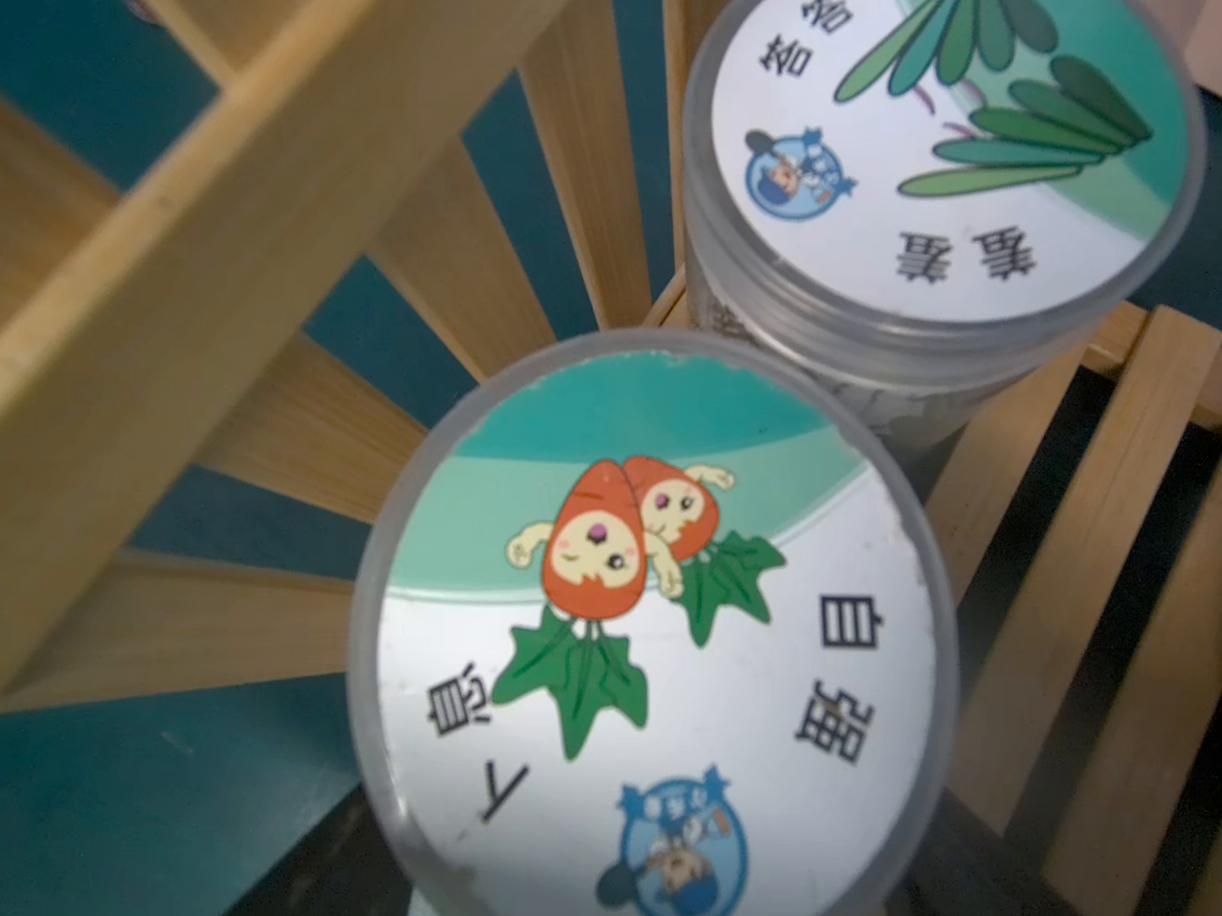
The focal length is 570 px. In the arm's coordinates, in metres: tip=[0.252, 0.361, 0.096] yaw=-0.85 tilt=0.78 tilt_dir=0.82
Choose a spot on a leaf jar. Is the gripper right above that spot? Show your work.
Leaf jar: pixel (941, 157)
Spot straight below the gripper: (638, 802)
Error right in the picture ≈ 0.050 m
Error up in the picture ≈ 0.092 m
Picture right, in the arm's axes = (cos(yaw), sin(yaw)) = (cos(-0.85), sin(-0.85)) = (0.660, -0.751)
Picture up, in the arm's axes = (-sin(yaw), cos(yaw)) = (0.751, 0.660)
Move = error right × picture right + error up × picture up = 0.050 × (0.660, -0.751) + 0.092 × (0.751, 0.660) = (0.102, 0.023) m
New position = tip + move = (0.252, 0.361) + (0.102, 0.023) = (0.354, 0.384) m
Distance to move = √(0.102² + 0.023²) = 0.105 m
Lined up (within 0.02 m)? 0.105 ≥ 0.02, so no
